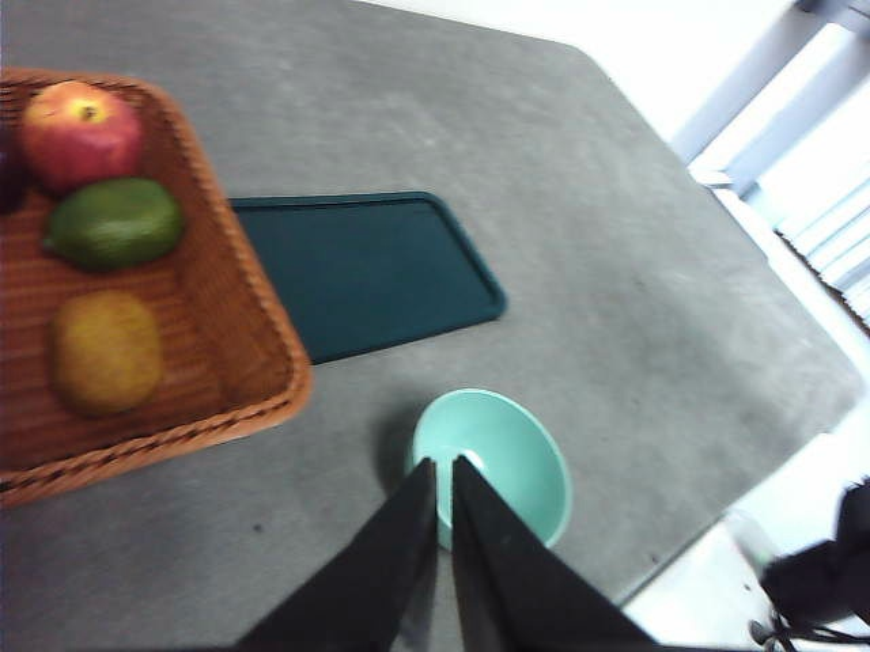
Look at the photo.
1. Would you say the red apple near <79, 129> or the brown wicker basket near <237, 376> is closer to the gripper's fingertips?
The brown wicker basket
2. Someone wants to drag the red apple to the bowl near <479, 424>. Do they drag it right or left in the picture?
Right
3. What lateral direction in this image must the green fruit near <116, 223> travel to become aligned with the gripper?
Right
4. With respect to the image's vertical axis, is the bowl near <479, 424> displaced down or up from the green fruit near <116, 223>?
Down
